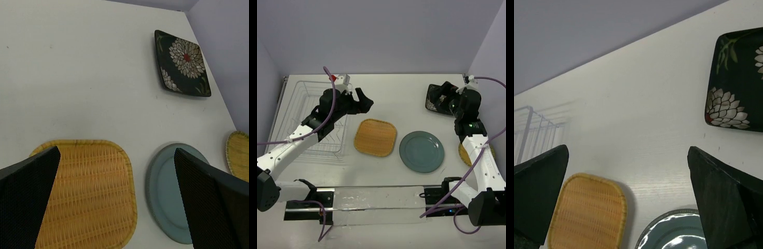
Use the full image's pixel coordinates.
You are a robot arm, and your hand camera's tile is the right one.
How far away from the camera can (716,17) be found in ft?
1.512

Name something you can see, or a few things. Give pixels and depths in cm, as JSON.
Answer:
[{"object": "black floral plate", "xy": [758, 87], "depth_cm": 36.0}, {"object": "woven tan plate", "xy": [588, 216], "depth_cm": 45.8}, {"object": "teal-grey plate", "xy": [673, 235], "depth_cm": 35.6}]

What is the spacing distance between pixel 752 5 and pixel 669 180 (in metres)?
0.389

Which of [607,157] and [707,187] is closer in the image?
[707,187]

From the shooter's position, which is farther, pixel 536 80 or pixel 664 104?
pixel 536 80

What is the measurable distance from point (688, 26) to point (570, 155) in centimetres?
44.0

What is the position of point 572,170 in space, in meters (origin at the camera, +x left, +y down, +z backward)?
(0.172, 0.120, -0.539)

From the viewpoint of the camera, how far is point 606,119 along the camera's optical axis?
0.533m

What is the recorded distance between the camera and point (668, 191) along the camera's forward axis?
1.287 ft

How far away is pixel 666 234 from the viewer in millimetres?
361

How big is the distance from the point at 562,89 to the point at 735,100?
52.0cm

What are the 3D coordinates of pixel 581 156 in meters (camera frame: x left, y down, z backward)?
(0.148, 0.082, -0.538)

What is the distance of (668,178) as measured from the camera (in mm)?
400

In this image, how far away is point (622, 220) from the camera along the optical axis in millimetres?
399

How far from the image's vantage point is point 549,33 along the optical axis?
21.56 inches

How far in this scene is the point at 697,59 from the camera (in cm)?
45.2

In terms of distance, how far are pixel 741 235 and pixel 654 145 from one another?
36.4 cm

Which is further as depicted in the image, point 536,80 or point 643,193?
point 536,80
